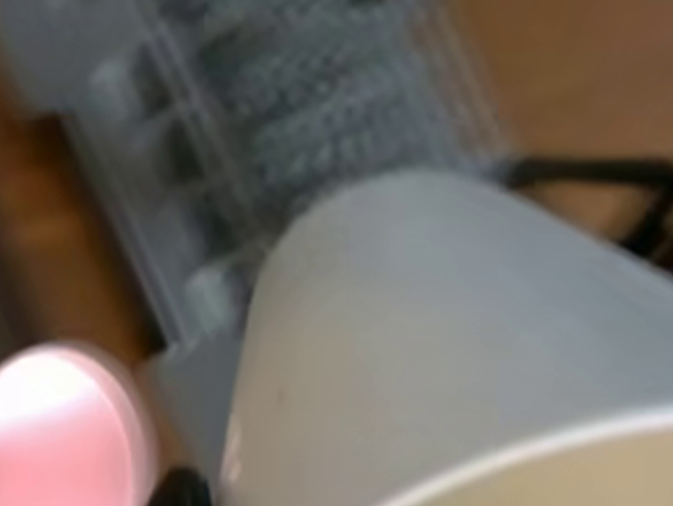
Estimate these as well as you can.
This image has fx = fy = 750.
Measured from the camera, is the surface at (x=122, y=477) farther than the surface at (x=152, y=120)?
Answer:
no
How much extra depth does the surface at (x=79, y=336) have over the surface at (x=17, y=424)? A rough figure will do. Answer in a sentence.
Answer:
The surface at (x=79, y=336) sits 6 inches further back.
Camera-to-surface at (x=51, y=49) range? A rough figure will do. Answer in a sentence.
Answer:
That's 15 inches.
